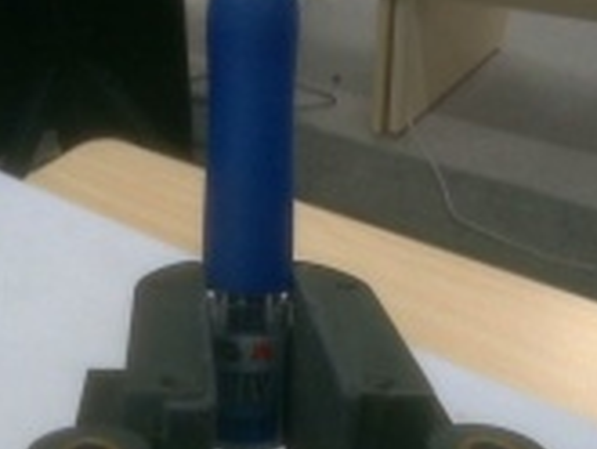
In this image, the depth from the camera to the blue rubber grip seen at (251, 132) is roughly 8.3 cm.
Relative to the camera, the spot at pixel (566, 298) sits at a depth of 42.8 cm.
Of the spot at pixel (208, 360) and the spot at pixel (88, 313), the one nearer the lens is the spot at pixel (208, 360).
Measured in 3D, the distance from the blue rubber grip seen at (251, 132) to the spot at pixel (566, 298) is 37.5 cm.
